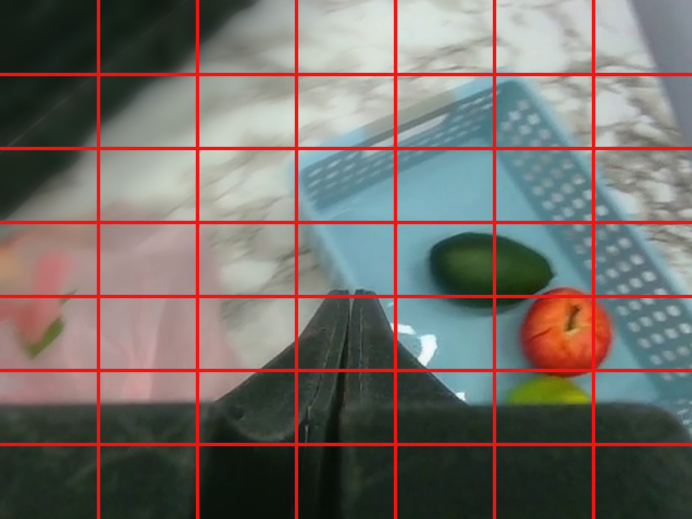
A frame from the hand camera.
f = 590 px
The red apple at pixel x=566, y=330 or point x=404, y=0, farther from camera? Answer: point x=404, y=0
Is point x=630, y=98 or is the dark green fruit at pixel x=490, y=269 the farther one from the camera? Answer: point x=630, y=98
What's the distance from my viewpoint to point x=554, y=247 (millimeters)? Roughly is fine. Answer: ~491 mm
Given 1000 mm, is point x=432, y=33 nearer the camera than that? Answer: yes
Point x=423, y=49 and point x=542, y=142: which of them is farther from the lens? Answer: point x=423, y=49
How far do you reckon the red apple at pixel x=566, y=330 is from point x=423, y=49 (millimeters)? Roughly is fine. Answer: ~300 mm
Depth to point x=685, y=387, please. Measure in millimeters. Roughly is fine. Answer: ~431 mm
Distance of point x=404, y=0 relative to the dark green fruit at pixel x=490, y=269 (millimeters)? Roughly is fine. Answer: ~306 mm
